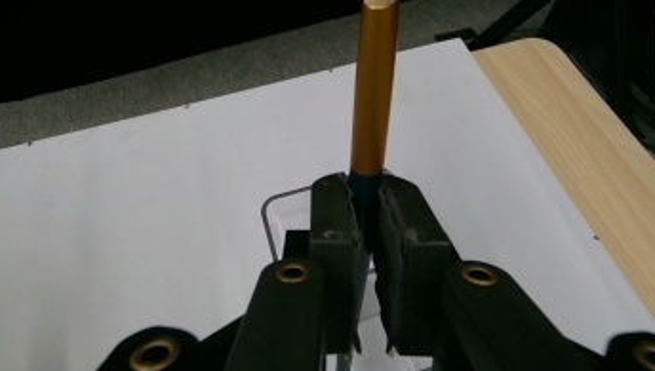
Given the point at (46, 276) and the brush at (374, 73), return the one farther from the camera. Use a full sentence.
Comparing the brush at (374, 73) and the point at (46, 276), the more distant object is the point at (46, 276).
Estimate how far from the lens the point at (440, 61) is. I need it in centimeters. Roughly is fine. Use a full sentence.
The range from the camera to the point at (440, 61) is 36 centimeters.
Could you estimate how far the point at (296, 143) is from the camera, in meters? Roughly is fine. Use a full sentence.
The z-distance from the camera to the point at (296, 143) is 0.32 meters.
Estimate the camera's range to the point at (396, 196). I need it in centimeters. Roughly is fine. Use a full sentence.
Along the camera's viewing axis, the point at (396, 196) is 9 centimeters out.
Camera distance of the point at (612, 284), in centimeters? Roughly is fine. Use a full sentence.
Looking through the camera, the point at (612, 284) is about 27 centimeters away.
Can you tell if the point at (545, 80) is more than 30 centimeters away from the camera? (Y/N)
Y
